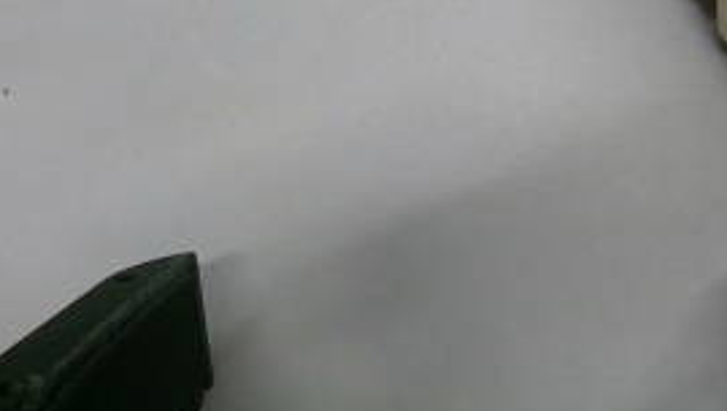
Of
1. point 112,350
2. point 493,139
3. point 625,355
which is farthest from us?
point 493,139

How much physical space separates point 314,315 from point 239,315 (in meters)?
0.01

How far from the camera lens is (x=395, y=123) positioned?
4.84 inches

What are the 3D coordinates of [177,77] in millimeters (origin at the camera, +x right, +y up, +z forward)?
(-40, 28, 135)

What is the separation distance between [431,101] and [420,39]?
1.7 centimetres

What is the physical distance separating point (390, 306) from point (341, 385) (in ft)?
0.05

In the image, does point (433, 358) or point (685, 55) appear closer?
point (433, 358)

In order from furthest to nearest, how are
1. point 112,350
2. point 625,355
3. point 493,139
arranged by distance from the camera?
point 493,139
point 625,355
point 112,350

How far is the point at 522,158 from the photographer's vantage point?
11.6cm

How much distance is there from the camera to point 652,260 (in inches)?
4.04

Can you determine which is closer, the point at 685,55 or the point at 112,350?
the point at 112,350

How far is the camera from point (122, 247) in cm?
11.8

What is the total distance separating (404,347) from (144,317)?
0.04 m

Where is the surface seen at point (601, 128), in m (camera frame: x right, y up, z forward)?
(0.049, 0.016, 0.117)

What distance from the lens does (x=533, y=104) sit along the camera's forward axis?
12.1cm

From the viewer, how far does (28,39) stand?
14.5 cm

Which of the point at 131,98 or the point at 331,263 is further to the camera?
the point at 131,98

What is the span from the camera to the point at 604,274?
0.10m

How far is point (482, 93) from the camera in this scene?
124 mm

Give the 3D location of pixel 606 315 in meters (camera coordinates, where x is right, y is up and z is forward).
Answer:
(0.043, -0.020, 0.099)

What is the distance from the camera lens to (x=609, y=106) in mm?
119
